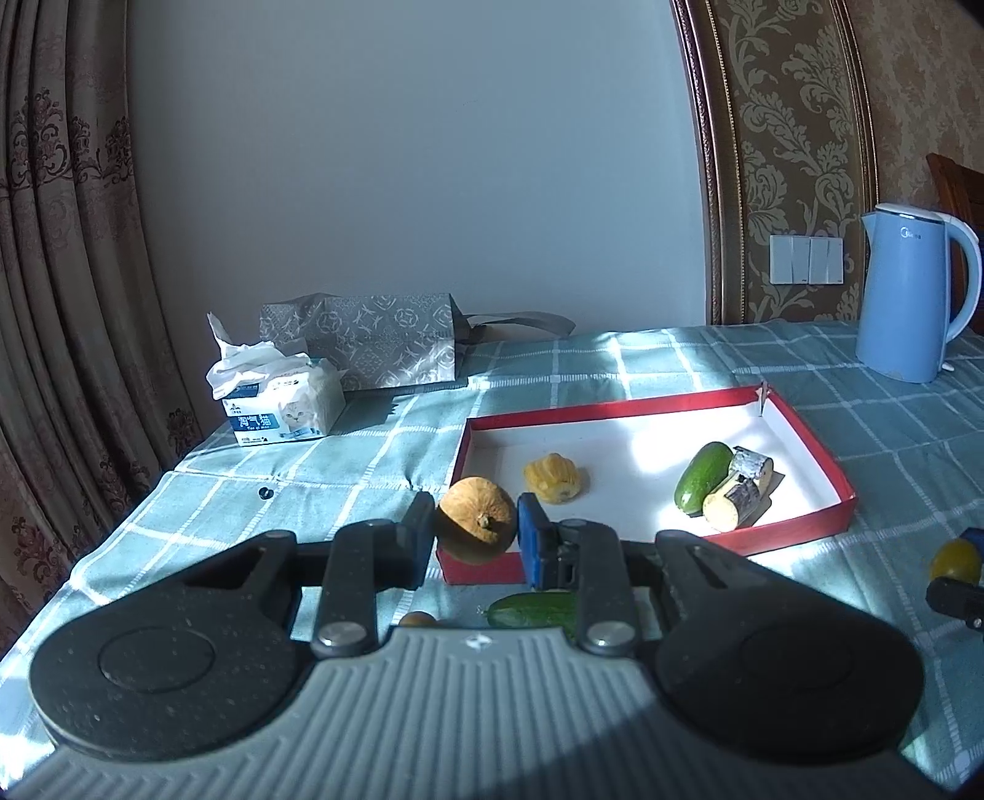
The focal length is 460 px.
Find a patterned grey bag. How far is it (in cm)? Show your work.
Location: (387, 340)
Edge pixels: (373, 295), (373, 388)
Apparent span = 388 - 295 = 93 px
Real span ~ 12.4 cm
Depth = focal length * real span / apparent span = 460 * 12.4 / 93 = 61.3 cm
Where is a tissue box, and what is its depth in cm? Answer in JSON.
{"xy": [292, 407], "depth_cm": 50.0}
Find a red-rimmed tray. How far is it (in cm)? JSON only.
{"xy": [633, 448], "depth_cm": 40.2}
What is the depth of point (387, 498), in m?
0.398
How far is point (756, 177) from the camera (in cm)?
61.4
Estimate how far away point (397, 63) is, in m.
0.692
